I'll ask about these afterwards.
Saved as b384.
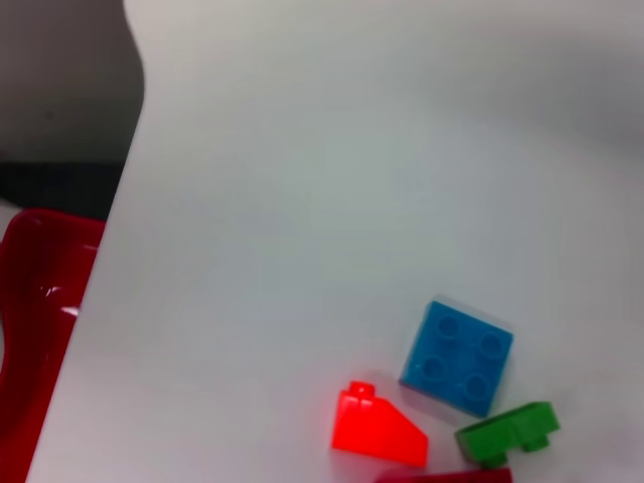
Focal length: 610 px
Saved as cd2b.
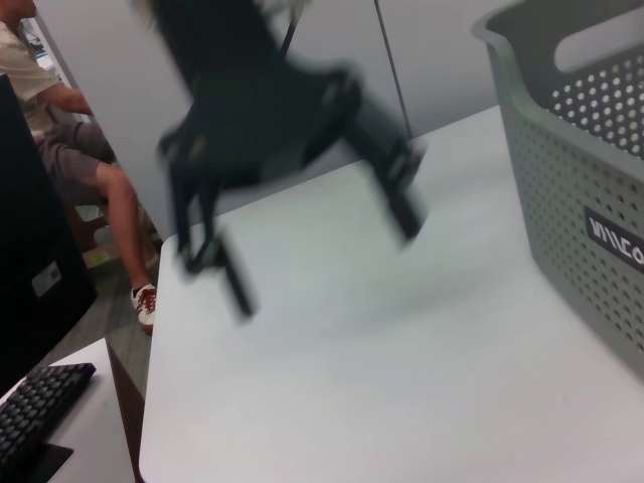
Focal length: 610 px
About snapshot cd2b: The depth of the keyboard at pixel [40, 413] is 84.2 cm.
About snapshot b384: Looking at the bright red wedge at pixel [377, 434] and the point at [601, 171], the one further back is the point at [601, 171].
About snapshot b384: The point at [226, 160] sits 23.9 cm from the camera.
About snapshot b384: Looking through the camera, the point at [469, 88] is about 25.2 cm away.
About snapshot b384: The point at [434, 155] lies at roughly 24.3 cm from the camera.
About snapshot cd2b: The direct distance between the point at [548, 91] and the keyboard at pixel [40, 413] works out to 76.0 cm.
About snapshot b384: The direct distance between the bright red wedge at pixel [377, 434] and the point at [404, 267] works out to 6.2 cm.
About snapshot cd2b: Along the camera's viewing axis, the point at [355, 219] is 64.4 cm out.
